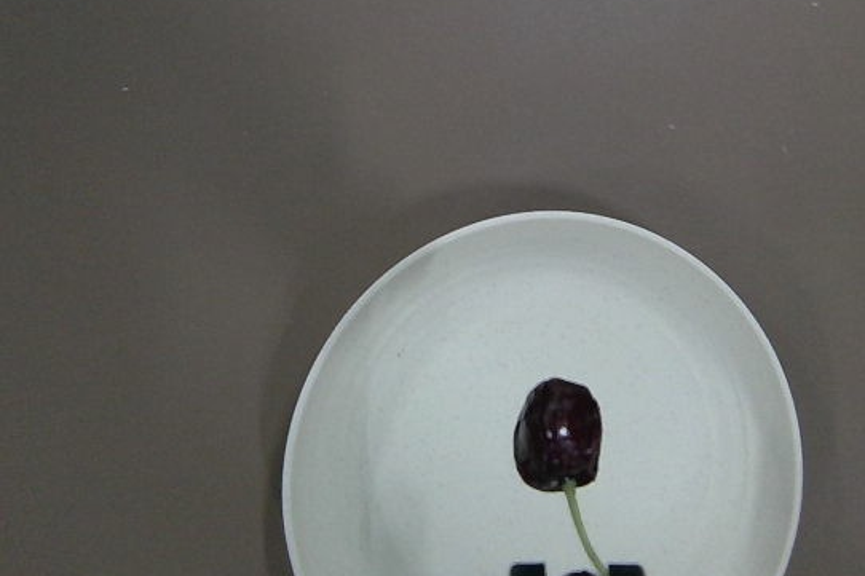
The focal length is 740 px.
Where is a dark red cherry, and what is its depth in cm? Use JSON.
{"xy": [559, 433], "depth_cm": 17.1}
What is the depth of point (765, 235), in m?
0.321
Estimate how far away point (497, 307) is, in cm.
29.7
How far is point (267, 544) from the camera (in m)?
0.287
